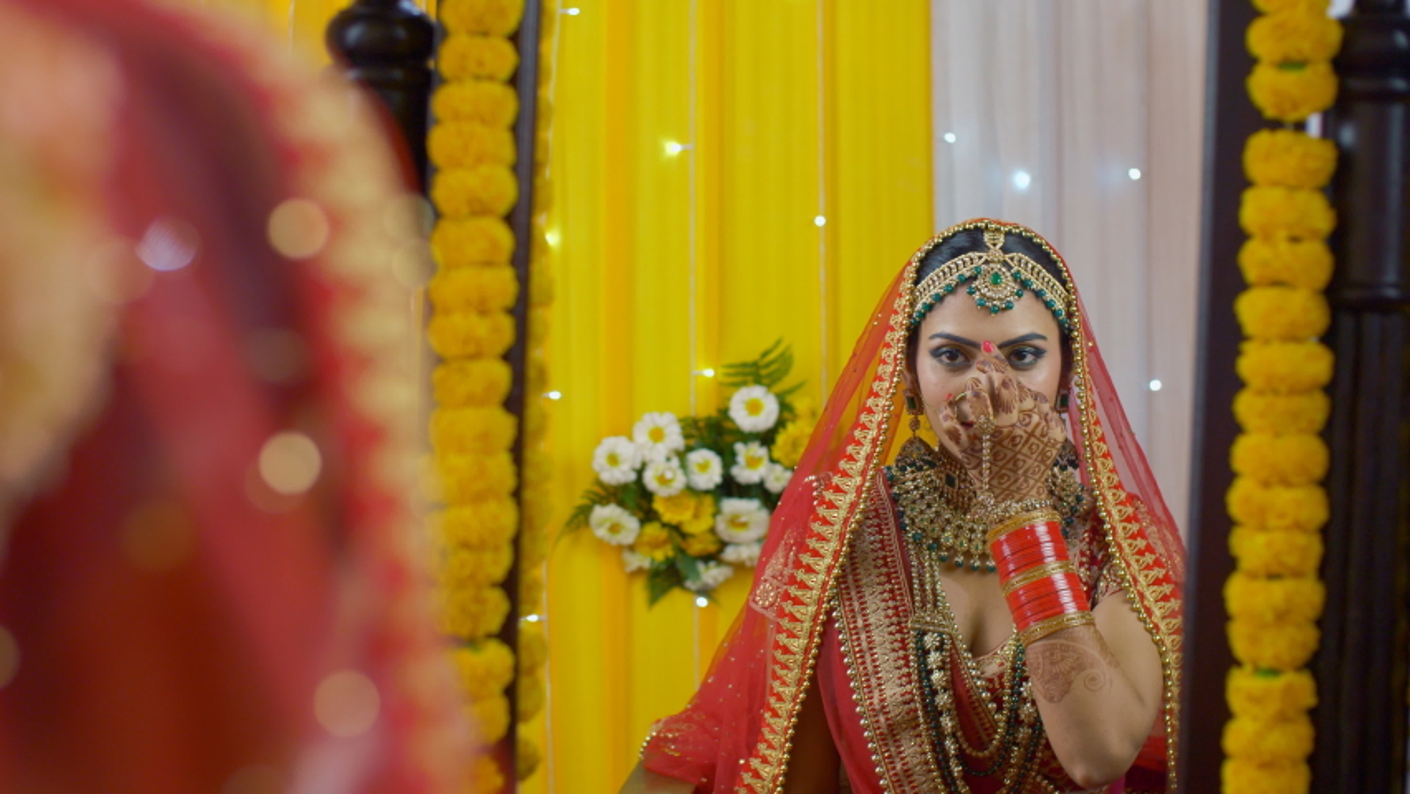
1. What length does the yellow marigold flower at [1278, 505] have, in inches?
2.6 in
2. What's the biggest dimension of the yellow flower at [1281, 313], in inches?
2.4 in
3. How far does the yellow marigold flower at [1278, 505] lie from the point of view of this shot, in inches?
35.8 in
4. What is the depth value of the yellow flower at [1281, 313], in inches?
35.8 in
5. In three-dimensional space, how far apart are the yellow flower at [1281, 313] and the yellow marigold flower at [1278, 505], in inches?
4.7 in
